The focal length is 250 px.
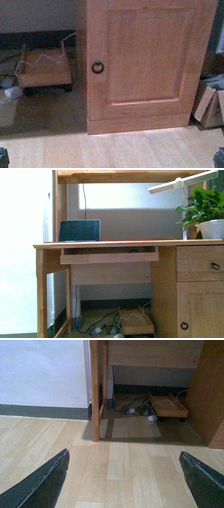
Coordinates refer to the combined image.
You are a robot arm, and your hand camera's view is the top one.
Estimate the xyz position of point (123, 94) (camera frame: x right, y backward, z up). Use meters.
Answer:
(0.039, -0.930, -0.039)

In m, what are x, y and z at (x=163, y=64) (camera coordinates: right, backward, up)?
(0.176, -0.909, 0.066)

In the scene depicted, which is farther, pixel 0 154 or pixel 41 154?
pixel 41 154

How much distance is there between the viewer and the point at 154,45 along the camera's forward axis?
2.864 ft

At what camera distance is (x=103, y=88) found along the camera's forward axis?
90.5 cm

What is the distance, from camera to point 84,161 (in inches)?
33.07

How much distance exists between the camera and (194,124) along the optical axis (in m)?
1.04

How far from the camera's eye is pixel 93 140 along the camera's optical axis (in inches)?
36.72

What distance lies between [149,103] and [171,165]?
235 millimetres

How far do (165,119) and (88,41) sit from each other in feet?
1.44

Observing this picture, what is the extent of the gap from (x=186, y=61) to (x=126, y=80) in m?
0.22

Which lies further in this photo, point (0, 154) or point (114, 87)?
point (114, 87)

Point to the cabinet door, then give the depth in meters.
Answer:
(149, 48), 0.872 meters

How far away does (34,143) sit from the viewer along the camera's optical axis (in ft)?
2.97

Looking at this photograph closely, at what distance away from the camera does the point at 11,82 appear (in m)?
1.31

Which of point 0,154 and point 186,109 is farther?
point 186,109

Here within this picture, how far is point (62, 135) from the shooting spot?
3.128 feet

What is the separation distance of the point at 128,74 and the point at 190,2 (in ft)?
0.98
